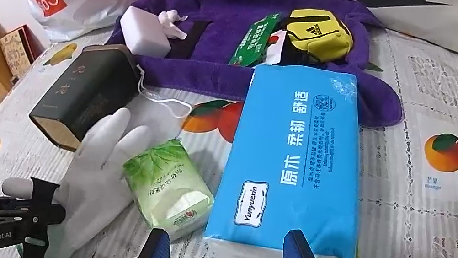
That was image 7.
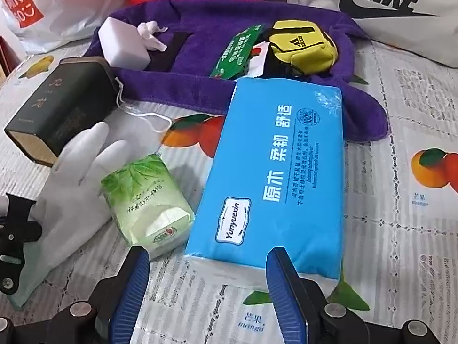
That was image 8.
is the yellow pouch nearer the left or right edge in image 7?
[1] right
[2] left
[1]
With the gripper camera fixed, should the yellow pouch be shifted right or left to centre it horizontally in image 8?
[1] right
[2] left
[2]
